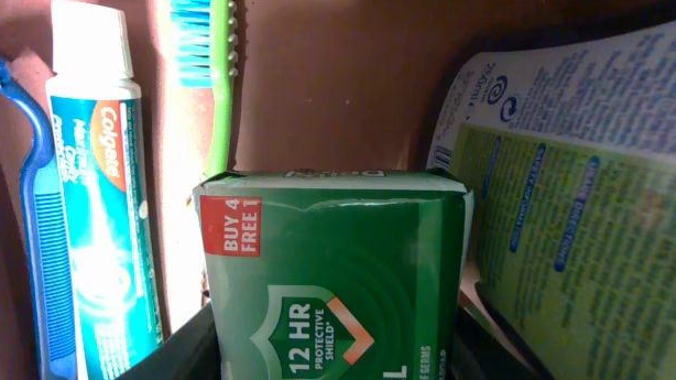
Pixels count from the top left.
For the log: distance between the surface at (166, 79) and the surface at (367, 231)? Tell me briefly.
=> Close to 82 mm.
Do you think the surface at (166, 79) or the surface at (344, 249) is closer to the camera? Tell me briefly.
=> The surface at (344, 249).
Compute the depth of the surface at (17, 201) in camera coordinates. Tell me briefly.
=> Close to 112 mm.
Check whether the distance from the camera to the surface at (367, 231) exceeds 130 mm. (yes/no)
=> no
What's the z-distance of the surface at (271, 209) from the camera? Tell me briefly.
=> The depth is 63 mm.
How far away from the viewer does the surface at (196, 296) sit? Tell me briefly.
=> Around 123 mm.
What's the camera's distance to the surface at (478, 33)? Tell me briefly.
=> Close to 118 mm.
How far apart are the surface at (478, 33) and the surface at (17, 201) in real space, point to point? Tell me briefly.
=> About 159 mm.
